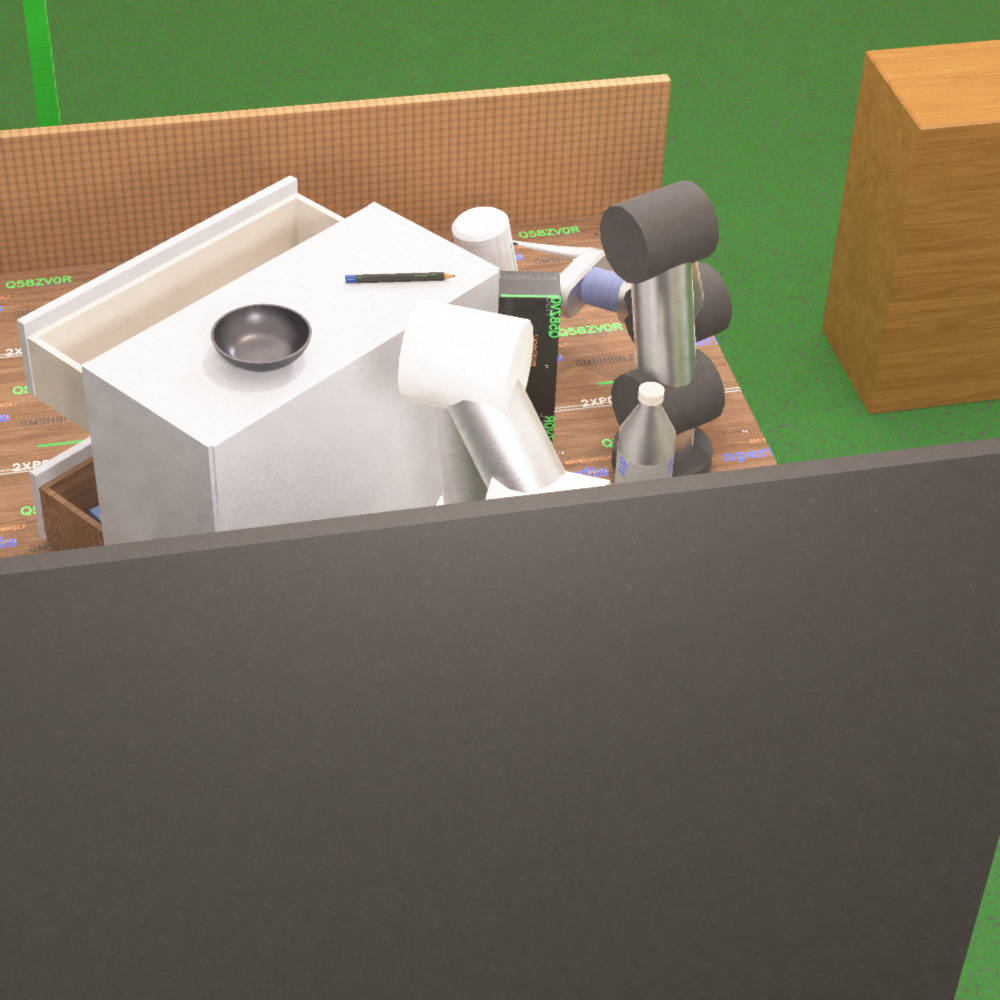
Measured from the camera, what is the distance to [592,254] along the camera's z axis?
2.80 metres

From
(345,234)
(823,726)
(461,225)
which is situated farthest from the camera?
(461,225)

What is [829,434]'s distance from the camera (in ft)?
12.85

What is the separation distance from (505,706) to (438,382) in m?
0.35

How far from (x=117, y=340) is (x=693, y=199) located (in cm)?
69.9

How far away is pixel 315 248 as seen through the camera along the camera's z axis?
7.919 feet

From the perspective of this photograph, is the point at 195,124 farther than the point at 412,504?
Yes

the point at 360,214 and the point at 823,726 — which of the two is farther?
the point at 360,214

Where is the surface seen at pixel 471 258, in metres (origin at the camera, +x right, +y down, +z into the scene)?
(-0.033, -0.279, 2.406)

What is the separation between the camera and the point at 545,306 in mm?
2564

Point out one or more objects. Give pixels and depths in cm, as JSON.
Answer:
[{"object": "bowl", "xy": [261, 336], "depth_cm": 227.3}]

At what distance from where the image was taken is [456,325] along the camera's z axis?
2044 millimetres

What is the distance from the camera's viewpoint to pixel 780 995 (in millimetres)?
2263

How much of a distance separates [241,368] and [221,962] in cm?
61.8

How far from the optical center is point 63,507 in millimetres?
2463

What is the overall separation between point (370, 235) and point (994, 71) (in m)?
1.70

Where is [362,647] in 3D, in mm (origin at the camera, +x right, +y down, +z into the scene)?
(-118, 126, 1784)

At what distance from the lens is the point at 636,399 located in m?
2.58
